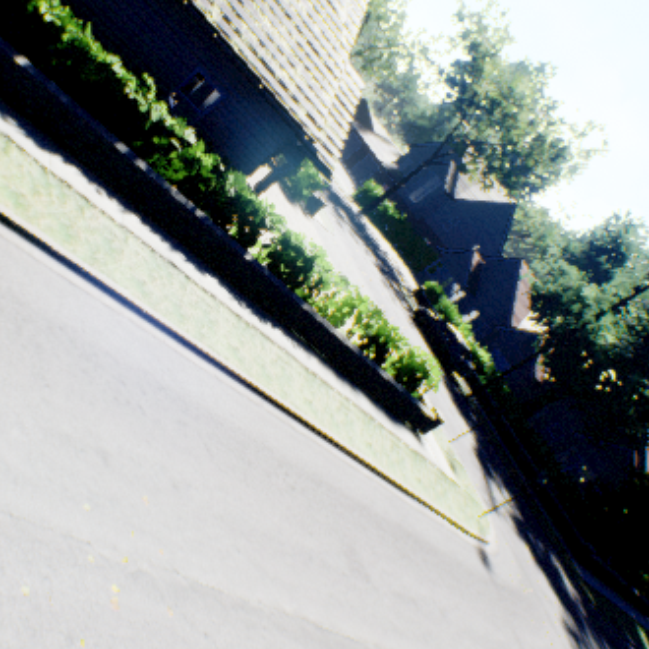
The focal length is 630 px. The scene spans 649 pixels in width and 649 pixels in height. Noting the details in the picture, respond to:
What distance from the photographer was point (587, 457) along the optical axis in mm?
43787

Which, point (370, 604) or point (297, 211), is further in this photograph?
point (297, 211)

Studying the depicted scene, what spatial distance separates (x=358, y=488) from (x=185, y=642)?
758 cm

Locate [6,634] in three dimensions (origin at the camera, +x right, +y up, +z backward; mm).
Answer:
(-2657, -2557, -5167)

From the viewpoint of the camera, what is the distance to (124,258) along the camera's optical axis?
1072 centimetres

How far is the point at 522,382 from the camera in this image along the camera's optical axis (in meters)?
48.8

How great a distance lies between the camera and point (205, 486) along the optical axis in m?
9.03

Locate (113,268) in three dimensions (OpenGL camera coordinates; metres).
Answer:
(-3.57, 0.96, -10.14)

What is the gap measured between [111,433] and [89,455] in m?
0.60

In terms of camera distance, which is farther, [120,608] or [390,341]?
[390,341]

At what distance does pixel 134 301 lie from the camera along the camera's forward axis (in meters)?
10.1

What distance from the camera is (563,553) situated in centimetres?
3092

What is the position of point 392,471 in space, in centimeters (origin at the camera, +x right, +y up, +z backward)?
(157, -358, -1667)

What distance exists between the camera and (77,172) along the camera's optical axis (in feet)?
36.5

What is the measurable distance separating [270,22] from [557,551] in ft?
83.7

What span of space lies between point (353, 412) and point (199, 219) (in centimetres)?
661

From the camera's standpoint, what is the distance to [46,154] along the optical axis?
1043cm

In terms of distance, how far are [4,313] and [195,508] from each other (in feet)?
11.7

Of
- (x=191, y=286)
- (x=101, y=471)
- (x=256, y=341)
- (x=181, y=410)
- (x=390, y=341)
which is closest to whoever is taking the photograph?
(x=101, y=471)

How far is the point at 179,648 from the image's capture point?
6.86 metres

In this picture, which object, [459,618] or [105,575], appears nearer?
[105,575]

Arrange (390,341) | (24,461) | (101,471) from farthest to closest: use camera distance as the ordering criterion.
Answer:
(390,341) > (101,471) > (24,461)

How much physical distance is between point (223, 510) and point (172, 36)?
10.3 m
